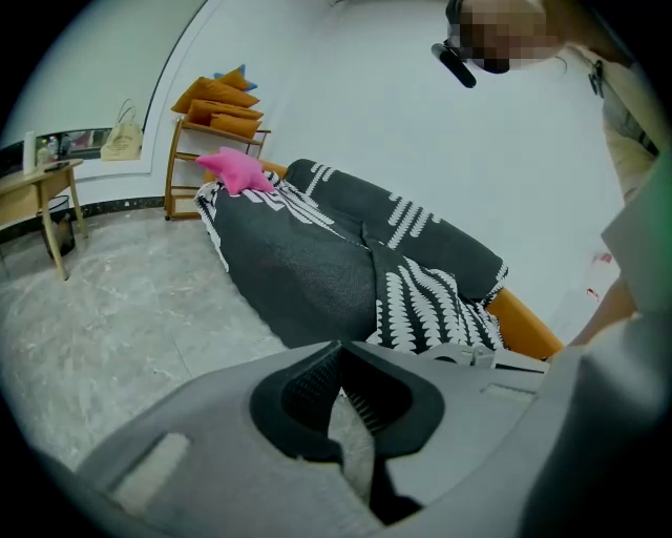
Operator: Could you estimate how far the pink star cushion at (236, 171) is from the camera?
Robot: Roughly 56 centimeters.
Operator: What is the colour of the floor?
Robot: The floor is grey.
Operator: What's the depth of the spot at pixel (320, 200) in this frame?
Robot: Roughly 95 centimeters.
Operator: closer one? the spot at pixel (200, 263) / the spot at pixel (278, 132)
Robot: The spot at pixel (200, 263).
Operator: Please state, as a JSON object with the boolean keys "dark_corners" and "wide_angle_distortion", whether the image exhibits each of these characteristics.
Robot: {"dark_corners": true, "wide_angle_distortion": true}
Operator: Does the gap between the lens and the spot at pixel (255, 253) exceed 100 centimeters?
Robot: No.
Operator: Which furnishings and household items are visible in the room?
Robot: The room contains a table, a rack, several cushions, a bag and a long piece of furniture draped with patterned fabric.
